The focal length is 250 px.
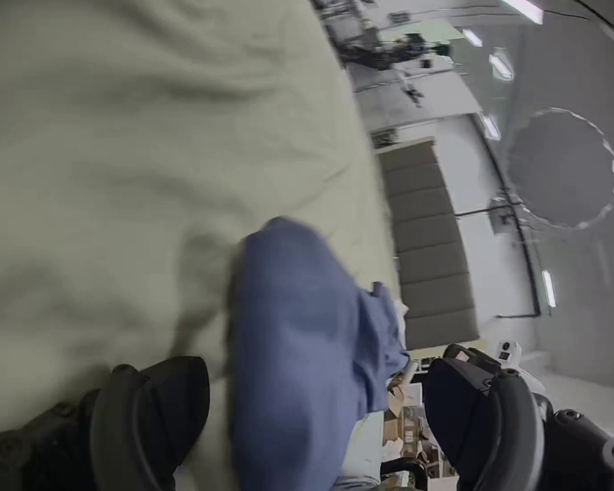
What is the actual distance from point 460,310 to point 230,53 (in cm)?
121.3

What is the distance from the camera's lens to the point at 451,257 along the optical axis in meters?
1.072

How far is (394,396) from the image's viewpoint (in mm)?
1803

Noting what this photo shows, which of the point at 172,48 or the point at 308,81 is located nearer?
the point at 172,48

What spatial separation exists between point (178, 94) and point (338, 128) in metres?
0.408

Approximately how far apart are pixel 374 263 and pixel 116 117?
1.716ft

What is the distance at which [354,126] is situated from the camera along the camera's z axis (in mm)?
712

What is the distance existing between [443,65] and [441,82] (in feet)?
1.539

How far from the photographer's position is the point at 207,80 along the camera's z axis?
112 millimetres

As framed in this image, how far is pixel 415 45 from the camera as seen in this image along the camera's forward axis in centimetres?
190.7

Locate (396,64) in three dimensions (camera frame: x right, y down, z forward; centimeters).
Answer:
(88.9, -187.4, 204.8)

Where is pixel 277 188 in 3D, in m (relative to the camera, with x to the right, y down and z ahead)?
(-0.021, -0.041, 0.176)

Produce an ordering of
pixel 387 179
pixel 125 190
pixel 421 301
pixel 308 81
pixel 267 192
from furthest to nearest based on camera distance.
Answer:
pixel 387 179, pixel 421 301, pixel 308 81, pixel 267 192, pixel 125 190

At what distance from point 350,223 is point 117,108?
34.0 centimetres

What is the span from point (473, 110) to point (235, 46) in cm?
330.3

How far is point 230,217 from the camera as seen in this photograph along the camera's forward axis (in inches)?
4.84

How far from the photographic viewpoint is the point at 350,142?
1.794ft

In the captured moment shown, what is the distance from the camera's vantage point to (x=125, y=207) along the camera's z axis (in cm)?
6.9

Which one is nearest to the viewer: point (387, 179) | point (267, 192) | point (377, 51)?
point (267, 192)

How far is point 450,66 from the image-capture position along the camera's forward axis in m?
2.674

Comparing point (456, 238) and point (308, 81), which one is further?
point (456, 238)

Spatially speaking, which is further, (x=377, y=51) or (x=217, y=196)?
(x=377, y=51)

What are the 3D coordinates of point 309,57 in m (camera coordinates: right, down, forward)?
(-0.001, -0.317, 0.349)
